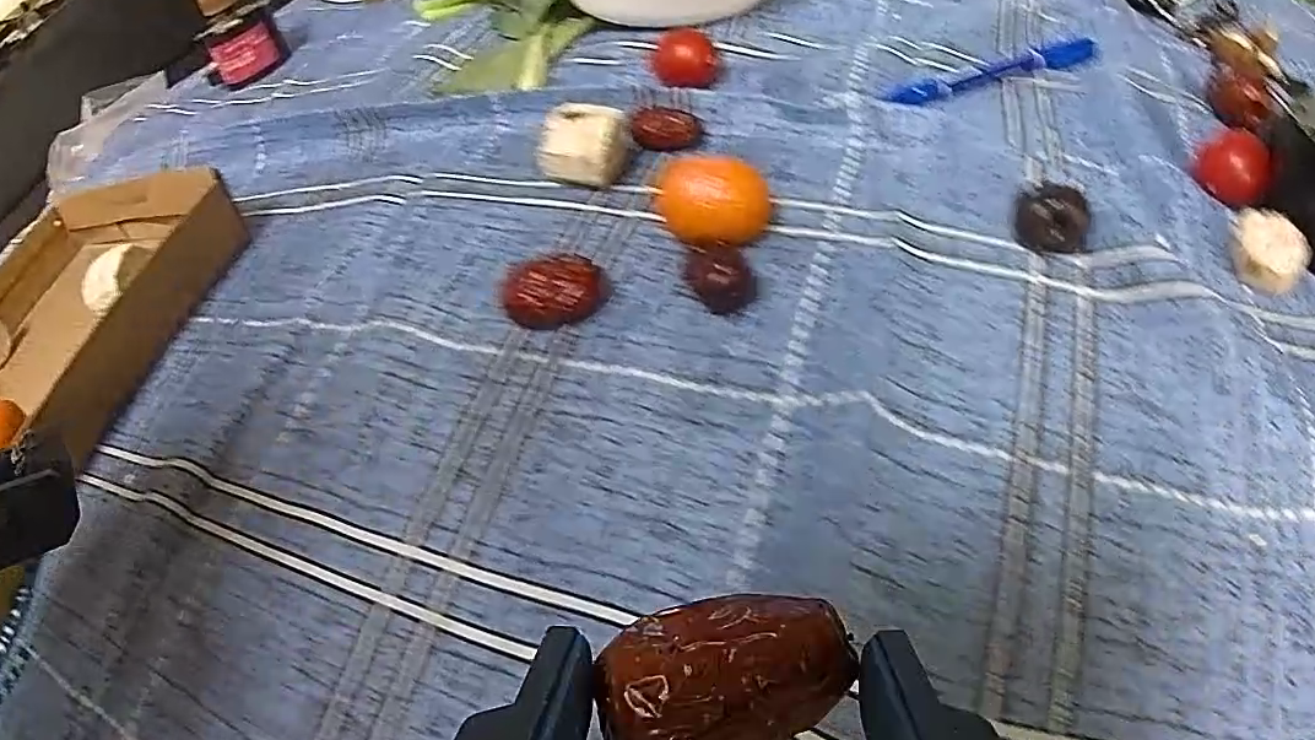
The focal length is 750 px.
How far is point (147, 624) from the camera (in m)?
0.18
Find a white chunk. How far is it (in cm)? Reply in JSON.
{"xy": [584, 138], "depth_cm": 25.1}
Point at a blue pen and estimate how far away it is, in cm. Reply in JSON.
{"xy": [1061, 54], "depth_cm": 30.0}
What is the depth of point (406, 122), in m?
0.32
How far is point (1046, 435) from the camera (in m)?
0.18
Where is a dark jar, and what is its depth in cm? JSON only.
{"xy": [243, 38], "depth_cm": 41.1}
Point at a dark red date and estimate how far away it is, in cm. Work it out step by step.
Pixel: (544, 292)
Edge pixels: (502, 303), (606, 277)
Span in the image = √((606 − 502)² + (303 − 277)²) = 107 px
Actual span ≈ 3.3 cm
Distance = focal length × actual span / span in the image = 750 × 3.3 / 107 = 23.1 cm
